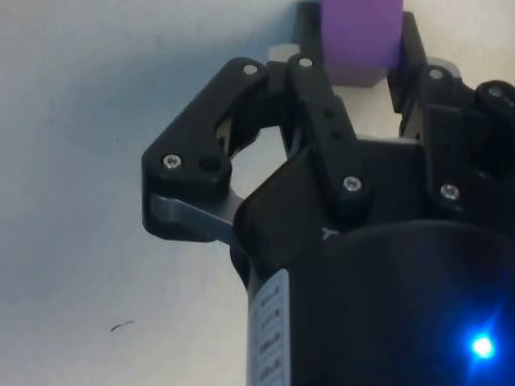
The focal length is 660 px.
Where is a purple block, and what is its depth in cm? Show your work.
Pixel: (361, 1)
Endpoints: (321, 15), (402, 19)
Span in pixels = √((402 - 321)² + (19 - 15)²) = 81 px
Real span ≈ 2.8 cm
Depth = focal length × real span / span in pixels = 660 × 2.8 / 81 = 22.8 cm
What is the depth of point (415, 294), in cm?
10.7
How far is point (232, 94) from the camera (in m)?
0.178
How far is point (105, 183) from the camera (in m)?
0.297
